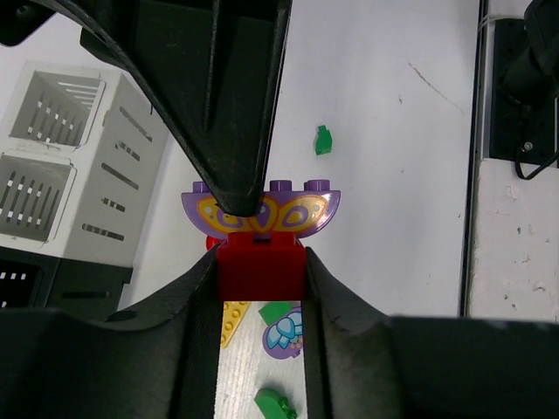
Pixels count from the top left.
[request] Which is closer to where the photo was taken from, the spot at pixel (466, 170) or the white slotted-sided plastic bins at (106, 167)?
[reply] white slotted-sided plastic bins at (106, 167)
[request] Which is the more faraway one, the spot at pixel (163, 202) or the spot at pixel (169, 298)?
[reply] spot at pixel (163, 202)
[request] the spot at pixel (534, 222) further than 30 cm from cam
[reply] Yes
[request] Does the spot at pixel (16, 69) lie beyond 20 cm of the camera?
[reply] Yes
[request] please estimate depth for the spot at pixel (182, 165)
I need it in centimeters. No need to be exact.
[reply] 45
